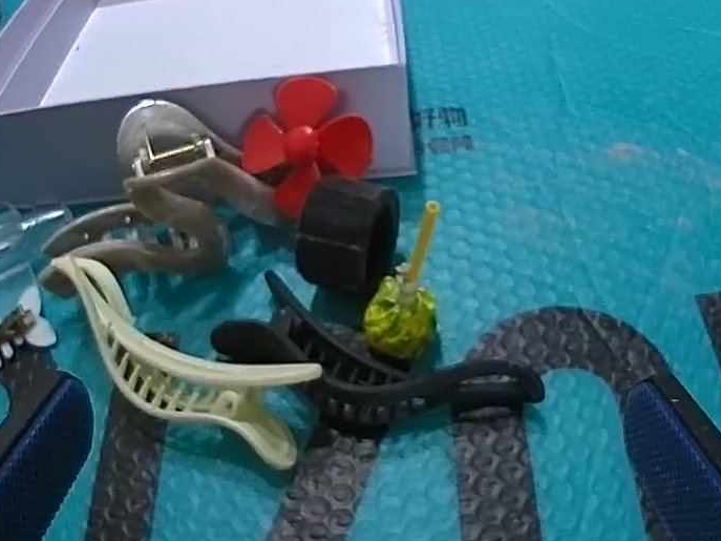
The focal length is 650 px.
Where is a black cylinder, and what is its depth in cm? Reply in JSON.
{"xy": [346, 230], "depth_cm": 21.8}
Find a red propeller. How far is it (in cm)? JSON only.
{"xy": [310, 142], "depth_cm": 24.3}
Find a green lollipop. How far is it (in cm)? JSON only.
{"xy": [398, 310], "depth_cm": 20.5}
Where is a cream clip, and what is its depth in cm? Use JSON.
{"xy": [173, 372], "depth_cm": 20.1}
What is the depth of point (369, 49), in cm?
36.2
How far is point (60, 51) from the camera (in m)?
0.387
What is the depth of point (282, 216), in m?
0.258
